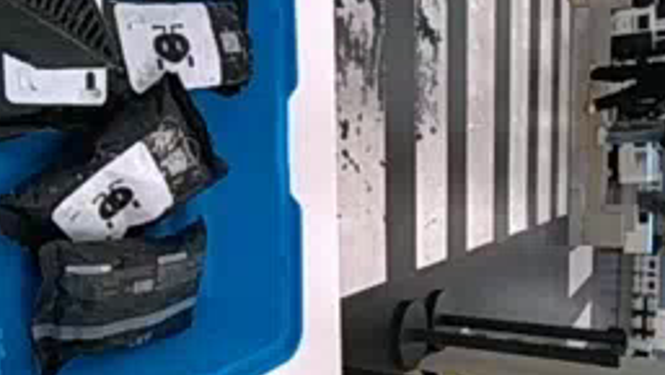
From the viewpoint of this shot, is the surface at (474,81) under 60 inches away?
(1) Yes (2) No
(2) No
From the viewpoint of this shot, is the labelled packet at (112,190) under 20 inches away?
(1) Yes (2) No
(1) Yes
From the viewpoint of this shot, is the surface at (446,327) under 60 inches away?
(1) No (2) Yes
(1) No
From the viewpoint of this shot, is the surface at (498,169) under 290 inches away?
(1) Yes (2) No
(1) Yes
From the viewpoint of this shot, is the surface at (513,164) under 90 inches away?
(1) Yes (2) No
(2) No
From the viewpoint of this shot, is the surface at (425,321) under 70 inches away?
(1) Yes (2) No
(2) No
